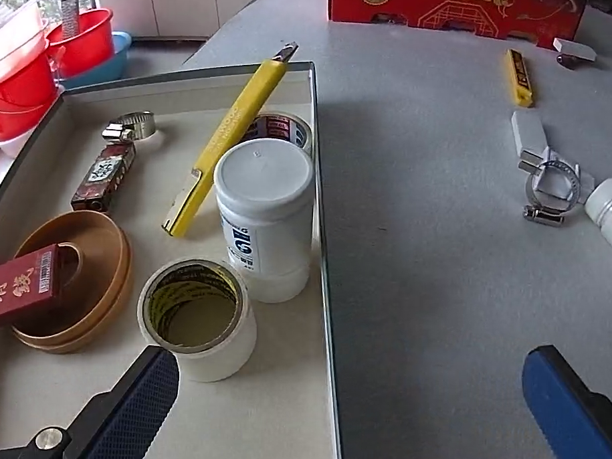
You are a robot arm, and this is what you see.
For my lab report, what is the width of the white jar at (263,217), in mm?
36

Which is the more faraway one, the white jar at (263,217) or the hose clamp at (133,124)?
hose clamp

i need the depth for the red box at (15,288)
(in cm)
15.2

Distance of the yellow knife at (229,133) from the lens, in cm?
20.6

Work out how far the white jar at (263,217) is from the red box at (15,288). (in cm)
13.9

